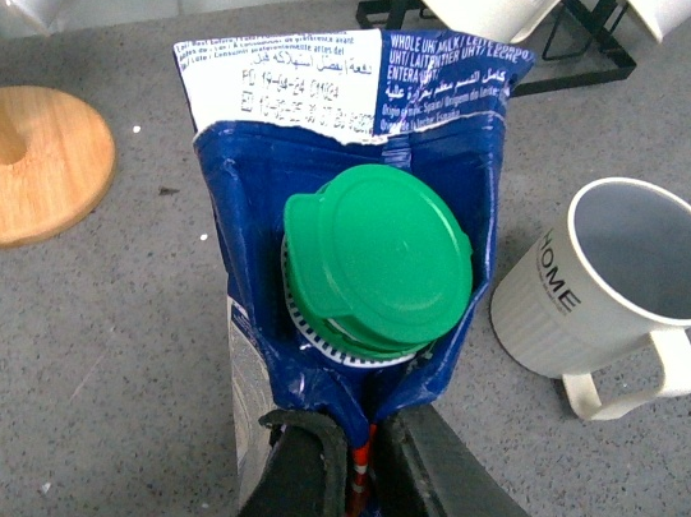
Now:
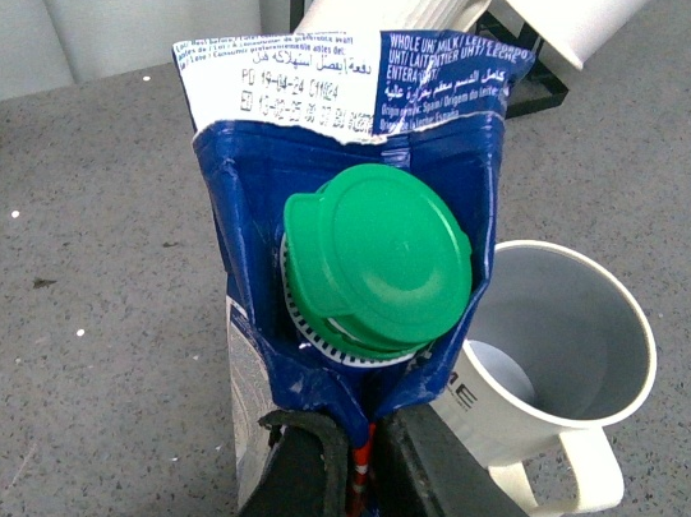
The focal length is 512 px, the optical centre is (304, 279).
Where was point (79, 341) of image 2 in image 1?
[203, 244]
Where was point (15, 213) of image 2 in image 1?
[137, 128]
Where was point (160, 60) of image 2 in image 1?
[260, 1]
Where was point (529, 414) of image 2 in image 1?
[630, 310]
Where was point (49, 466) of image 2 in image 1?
[186, 344]
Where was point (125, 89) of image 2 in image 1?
[228, 25]
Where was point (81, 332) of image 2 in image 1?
[204, 236]
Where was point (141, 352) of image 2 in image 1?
hidden
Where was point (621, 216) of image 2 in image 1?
[677, 183]
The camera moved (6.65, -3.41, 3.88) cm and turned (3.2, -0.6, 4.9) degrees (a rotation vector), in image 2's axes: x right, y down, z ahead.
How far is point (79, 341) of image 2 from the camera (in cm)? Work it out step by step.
Same point in image 1: (203, 244)
Lens distortion: small
Corrected for the turn = (203, 244) rotated by (-3.2, 0.6, -4.9) degrees = (207, 281)
Parallax in x = 207 − 79 = 128 px
Pixels from centre = 207 − 304 = -97 px
Depth = (focal length × move right − pixels from centre × move ahead) ÷ parallax = (512 × 6.65 − (-97) × 3.88) ÷ 128 = (3404.8 − (-376.36)) ÷ 128 = 3781.16 ÷ 128 = 29.5 cm
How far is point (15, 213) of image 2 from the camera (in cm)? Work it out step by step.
Same point in image 1: (137, 128)
Lens distortion: small
Corrected for the turn = (137, 128) rotated by (-3.2, 0.6, -4.9) degrees = (134, 173)
Parallax in x = 134 − 15 = 119 px
Pixels from centre = 134 − 304 = -170 px
Depth = (focal length × move right − pixels from centre × move ahead) ÷ parallax = (512 × 6.65 − (-170) × 3.88) ÷ 119 = (3404.8 − (-659.6)) ÷ 119 = 4064.4 ÷ 119 = 34.2 cm
